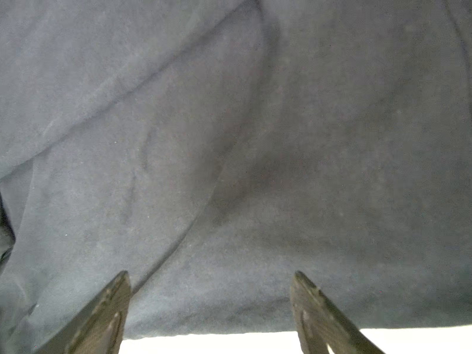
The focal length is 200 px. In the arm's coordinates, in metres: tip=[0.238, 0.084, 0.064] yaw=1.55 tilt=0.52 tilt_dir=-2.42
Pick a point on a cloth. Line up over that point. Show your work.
Cloth: pixel (209, 146)
Spot straight below the gripper: (234, 244)
Offset right in the picture ≈ -0.017 m
Offset up in the picture ≈ 0.064 m
Picture right, in the arm's axes = (cos(yaw), sin(yaw)) = (cos(1.55), sin(1.55)) = (0.021, 1.000)
Picture up, in the arm's axes = (-sin(yaw), cos(yaw)) = (-1.000, 0.021)
Move = offset right · picture right + offset up · picture up = -0.017 · (0.021, 1.000) + 0.064 · (-1.000, 0.021) = (-0.064, -0.016) m
Goal = tip + move = (0.238, 0.084) + (-0.064, -0.016) = (0.174, 0.068) m
Length of the move = √((-0.064)² + (-0.016)²) = 0.066 m
Lined up to begin with (within 0.02 m)? 0.066 ≥ 0.02, so no
